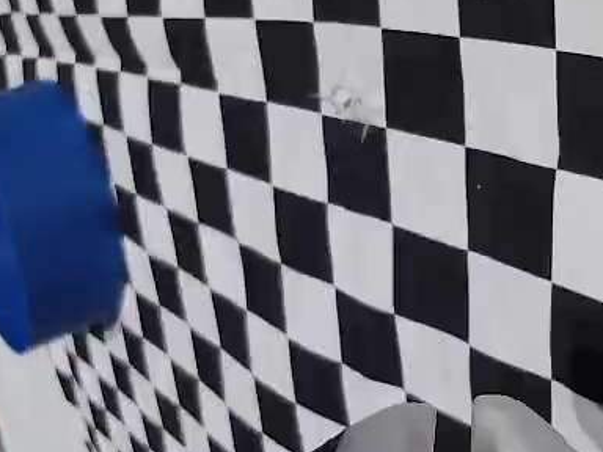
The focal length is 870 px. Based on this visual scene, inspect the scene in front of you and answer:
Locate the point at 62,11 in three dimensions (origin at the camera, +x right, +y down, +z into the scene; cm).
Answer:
(-8.3, -7.3, 27.1)

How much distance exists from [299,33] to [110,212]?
0.135 meters

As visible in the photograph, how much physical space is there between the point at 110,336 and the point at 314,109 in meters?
0.189

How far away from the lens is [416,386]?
7.17 inches

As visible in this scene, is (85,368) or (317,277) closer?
(317,277)

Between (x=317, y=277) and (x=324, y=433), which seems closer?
(x=317, y=277)

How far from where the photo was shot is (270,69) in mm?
188

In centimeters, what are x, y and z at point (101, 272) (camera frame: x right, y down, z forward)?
(-7.0, 1.5, 29.3)

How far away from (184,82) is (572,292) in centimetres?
12.2

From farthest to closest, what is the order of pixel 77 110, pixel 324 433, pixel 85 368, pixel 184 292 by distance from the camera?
pixel 85 368 → pixel 77 110 → pixel 184 292 → pixel 324 433

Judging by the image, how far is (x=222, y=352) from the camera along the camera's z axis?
25.3 centimetres

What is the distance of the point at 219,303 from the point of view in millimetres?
245

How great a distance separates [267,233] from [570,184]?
0.093 meters

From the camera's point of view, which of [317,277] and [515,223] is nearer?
[515,223]

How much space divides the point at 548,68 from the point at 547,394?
6.1 centimetres

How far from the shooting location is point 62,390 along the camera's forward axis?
16.69 inches

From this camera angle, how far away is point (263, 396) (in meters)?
0.238

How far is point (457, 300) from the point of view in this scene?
0.163 m

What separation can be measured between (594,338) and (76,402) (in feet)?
1.070

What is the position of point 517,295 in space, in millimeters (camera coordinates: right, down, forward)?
(38, 12, 150)

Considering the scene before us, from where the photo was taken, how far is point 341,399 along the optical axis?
0.675 ft

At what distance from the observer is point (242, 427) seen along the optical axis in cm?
25.8

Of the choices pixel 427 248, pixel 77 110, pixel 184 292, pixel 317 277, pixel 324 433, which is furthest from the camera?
pixel 77 110
